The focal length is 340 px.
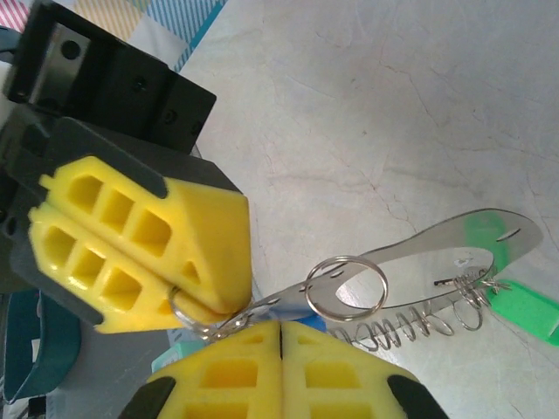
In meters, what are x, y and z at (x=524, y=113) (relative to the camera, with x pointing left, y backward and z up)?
(-0.166, -0.226, 0.065)

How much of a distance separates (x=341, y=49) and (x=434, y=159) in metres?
0.164

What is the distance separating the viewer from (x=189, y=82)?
0.139 metres

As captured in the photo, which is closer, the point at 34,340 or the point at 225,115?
the point at 225,115

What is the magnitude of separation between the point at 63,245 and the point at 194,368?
0.065 meters

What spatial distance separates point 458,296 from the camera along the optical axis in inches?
8.89

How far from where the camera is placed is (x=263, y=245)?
354mm

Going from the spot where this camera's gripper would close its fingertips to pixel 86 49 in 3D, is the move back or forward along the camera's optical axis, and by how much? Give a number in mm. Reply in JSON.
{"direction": "forward", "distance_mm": 21}

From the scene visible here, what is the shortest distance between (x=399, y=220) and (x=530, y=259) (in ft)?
0.284

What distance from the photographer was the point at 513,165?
223 millimetres

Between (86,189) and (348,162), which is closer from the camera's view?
(86,189)

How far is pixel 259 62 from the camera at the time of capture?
43.6cm

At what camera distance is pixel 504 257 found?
214mm

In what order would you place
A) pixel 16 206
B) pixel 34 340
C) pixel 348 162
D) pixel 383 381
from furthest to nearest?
pixel 34 340 → pixel 348 162 → pixel 16 206 → pixel 383 381

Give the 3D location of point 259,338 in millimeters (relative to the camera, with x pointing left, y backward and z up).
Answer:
(4, -80, -30)

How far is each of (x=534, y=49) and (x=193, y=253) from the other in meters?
0.272

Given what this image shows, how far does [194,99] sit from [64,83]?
0.154 ft

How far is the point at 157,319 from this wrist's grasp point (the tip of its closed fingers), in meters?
0.034

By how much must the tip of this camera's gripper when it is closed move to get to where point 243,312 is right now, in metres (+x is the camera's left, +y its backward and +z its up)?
(0.011, -0.004, 0.007)

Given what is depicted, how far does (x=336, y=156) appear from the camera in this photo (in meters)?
0.320

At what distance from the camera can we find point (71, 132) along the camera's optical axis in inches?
3.75

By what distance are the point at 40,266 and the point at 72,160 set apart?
35 millimetres

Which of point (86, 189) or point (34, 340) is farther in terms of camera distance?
point (34, 340)

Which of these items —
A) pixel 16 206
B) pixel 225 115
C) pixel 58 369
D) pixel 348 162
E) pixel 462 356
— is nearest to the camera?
pixel 16 206

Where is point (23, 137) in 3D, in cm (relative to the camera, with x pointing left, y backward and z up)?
(7.7, -10.3, 2.2)

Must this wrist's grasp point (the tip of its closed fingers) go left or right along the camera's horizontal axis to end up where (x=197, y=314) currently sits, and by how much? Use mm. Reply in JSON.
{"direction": "left", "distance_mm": 22}

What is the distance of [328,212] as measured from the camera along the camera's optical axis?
1.019 feet
